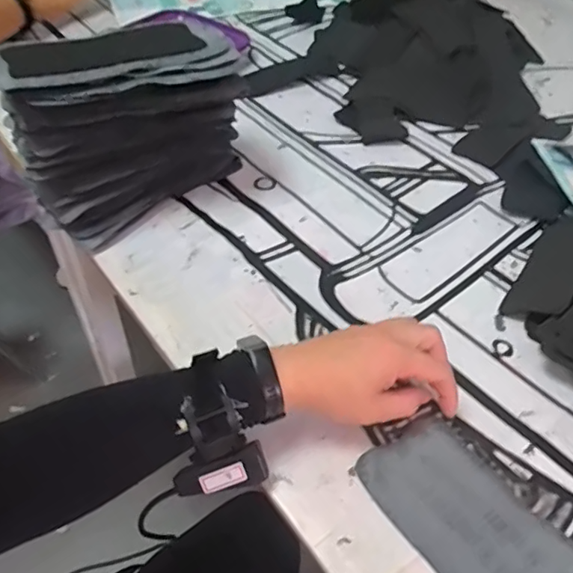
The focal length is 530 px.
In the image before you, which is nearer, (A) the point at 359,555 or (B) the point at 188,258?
(A) the point at 359,555

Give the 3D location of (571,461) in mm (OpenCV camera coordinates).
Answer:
(247, 151, 468)

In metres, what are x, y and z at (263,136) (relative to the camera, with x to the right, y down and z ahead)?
(-0.033, -0.214, 0.755)

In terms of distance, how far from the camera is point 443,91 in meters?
0.856

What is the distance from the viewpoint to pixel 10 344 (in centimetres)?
151.7

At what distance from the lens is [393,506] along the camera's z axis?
1.417ft

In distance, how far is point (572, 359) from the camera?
505 millimetres

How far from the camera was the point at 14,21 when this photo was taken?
3.060ft

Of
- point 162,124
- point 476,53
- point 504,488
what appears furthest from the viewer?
point 476,53

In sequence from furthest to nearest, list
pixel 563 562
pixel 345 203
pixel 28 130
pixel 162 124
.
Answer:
1. pixel 345 203
2. pixel 162 124
3. pixel 28 130
4. pixel 563 562

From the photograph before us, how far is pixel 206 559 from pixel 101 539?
187 mm

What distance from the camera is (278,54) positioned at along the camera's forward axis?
3.289 ft

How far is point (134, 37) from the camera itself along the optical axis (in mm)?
587

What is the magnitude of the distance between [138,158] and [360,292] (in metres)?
0.294

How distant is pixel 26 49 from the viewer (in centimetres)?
55.1

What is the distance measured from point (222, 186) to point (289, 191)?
0.089m

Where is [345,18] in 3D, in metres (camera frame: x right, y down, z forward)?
(0.112, -0.515, 1.013)

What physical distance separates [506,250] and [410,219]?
119 millimetres

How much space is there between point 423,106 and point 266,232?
38.2cm

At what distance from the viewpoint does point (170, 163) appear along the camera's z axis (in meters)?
0.631

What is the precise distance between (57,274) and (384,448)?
130.6 cm

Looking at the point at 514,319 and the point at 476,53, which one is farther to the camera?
the point at 476,53

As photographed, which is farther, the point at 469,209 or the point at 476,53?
the point at 476,53
